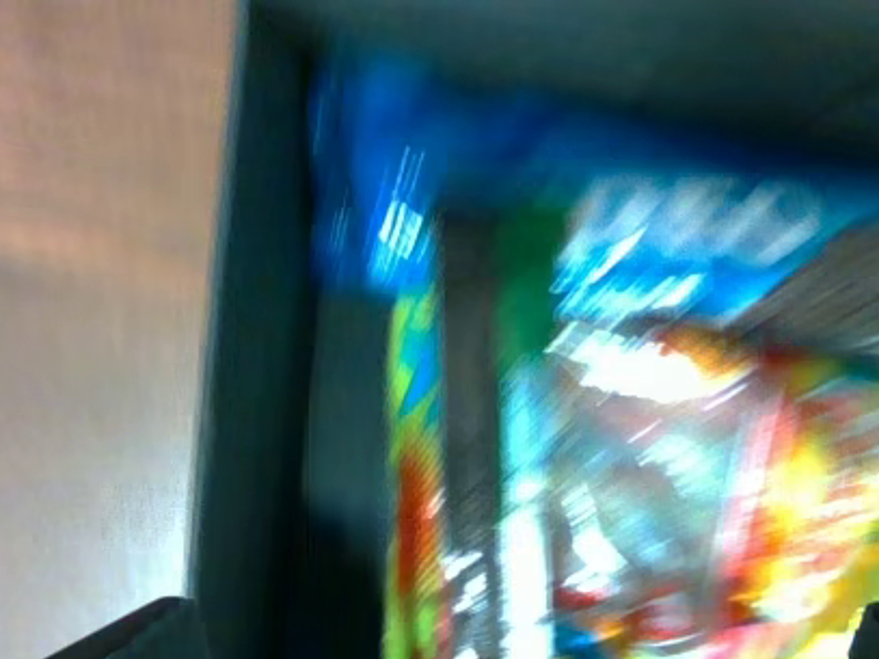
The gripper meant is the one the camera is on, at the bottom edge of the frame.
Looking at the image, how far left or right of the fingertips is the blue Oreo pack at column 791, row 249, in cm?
right: 6.6 centimeters
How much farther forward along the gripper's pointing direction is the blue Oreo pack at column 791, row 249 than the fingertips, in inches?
3.8 inches
